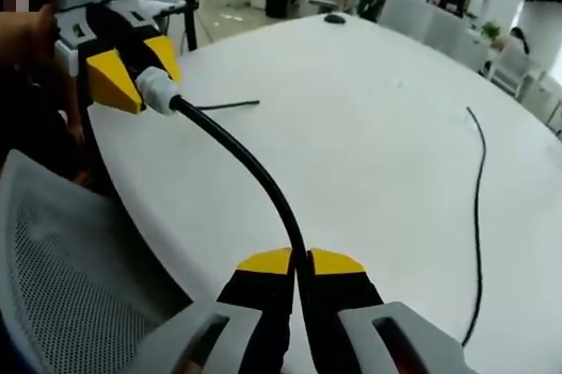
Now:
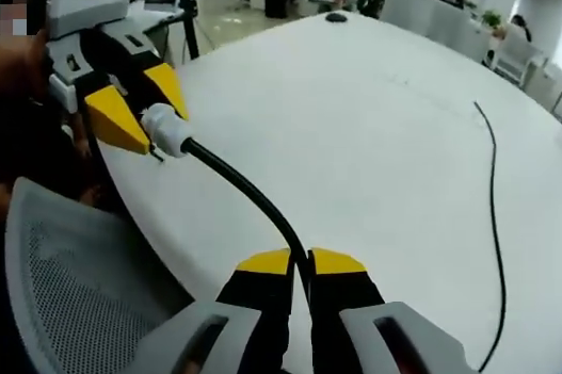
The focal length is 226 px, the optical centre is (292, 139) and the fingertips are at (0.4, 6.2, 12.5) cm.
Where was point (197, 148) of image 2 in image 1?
[185, 105]
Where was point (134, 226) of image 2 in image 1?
[124, 212]
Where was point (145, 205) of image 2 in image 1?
[137, 193]
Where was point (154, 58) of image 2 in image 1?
[154, 31]
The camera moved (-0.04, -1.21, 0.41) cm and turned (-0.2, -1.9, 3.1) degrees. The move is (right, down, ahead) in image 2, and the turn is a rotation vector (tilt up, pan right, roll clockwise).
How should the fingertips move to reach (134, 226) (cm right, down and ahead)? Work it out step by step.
In image 1: (124, 212)
Lens distortion: too large to triangulate
Estimated depth ≈ 24.2 cm
Right of the camera ≈ -22.0 cm
Down from the camera ≈ 12.2 cm
Offset = (right, down, depth) - fingertips = (-22.0, 12.2, 24.2) - (0.4, 6.2, 12.5) = (-22.4, 6.0, 11.7) cm
Is that point where the fingertips would close? no
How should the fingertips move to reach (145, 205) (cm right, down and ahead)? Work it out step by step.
In image 1: (137, 193)
Lens distortion: too large to triangulate
Estimated depth ≈ 25.1 cm
Right of the camera ≈ -20.0 cm
Down from the camera ≈ 8.9 cm
Offset = (right, down, depth) - fingertips = (-20.0, 8.9, 25.1) - (0.4, 6.2, 12.5) = (-20.4, 2.7, 12.6) cm
Is that point where the fingertips would close? no
